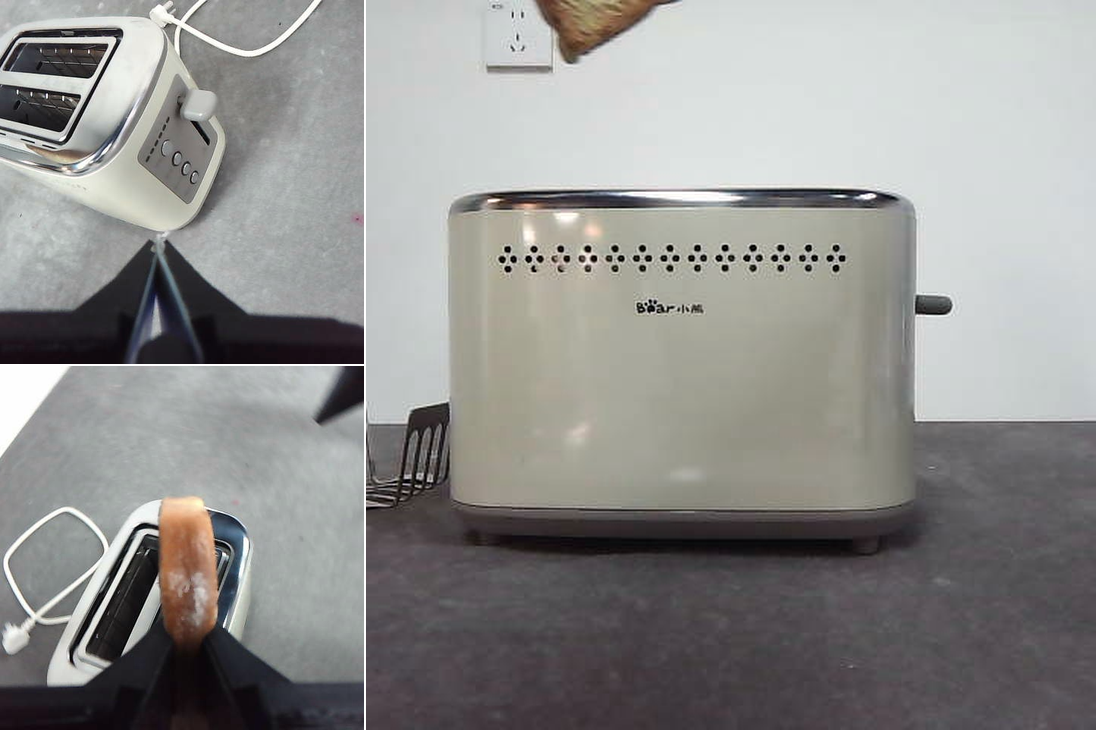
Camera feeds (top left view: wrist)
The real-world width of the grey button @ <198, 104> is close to 2.9 cm.
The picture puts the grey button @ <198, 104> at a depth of 28.7 cm.
